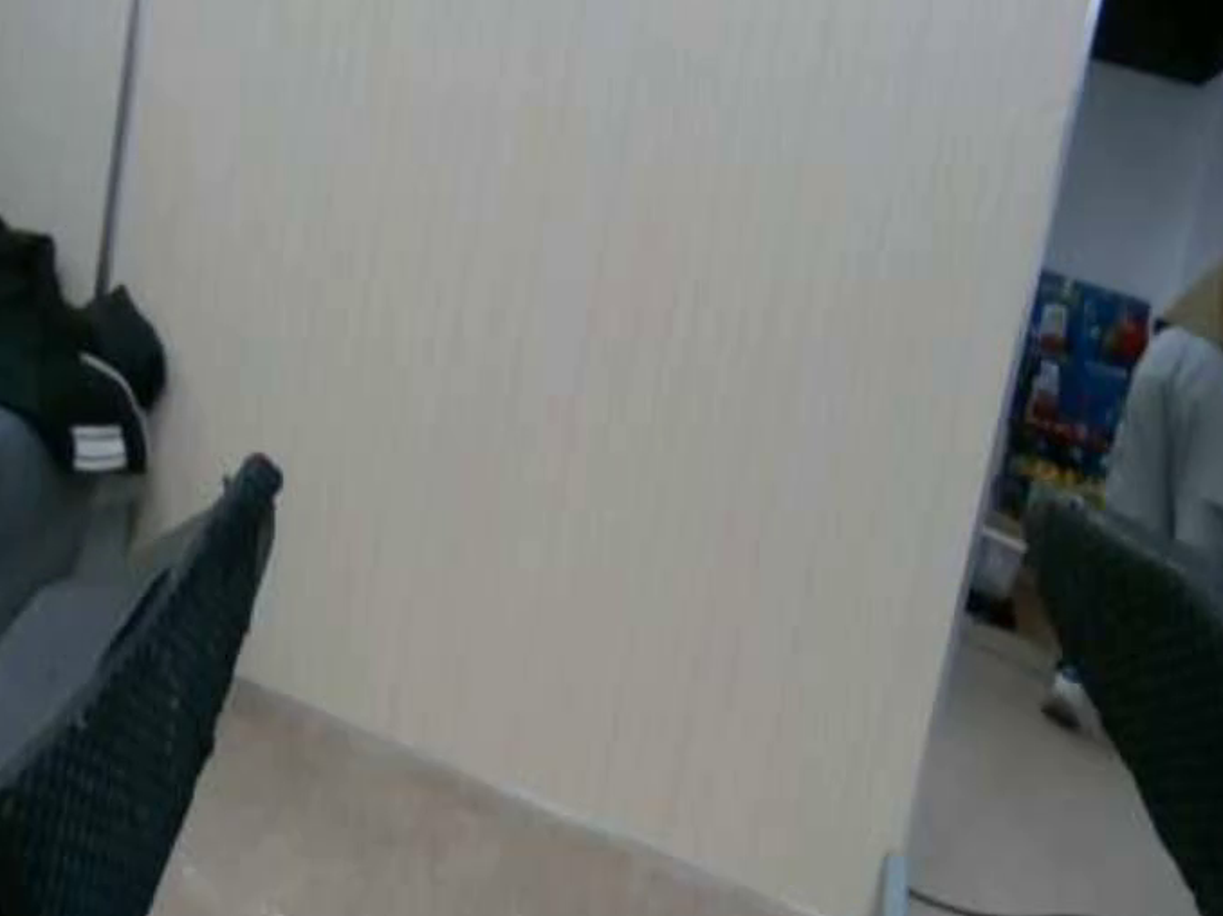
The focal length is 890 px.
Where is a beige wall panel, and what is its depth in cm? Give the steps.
Pixel: (588, 325)
Endpoints: (121, 251), (999, 404)
Apparent span = √((999 - 121)² + (404 - 251)²) = 891 px
Physical span ≈ 124.4 cm
Distance from the camera = focal length × physical span / apparent span = 890 × 124.4 / 891 = 124.3 cm
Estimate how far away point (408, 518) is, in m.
1.270
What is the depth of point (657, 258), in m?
1.187
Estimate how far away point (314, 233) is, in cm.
124.9
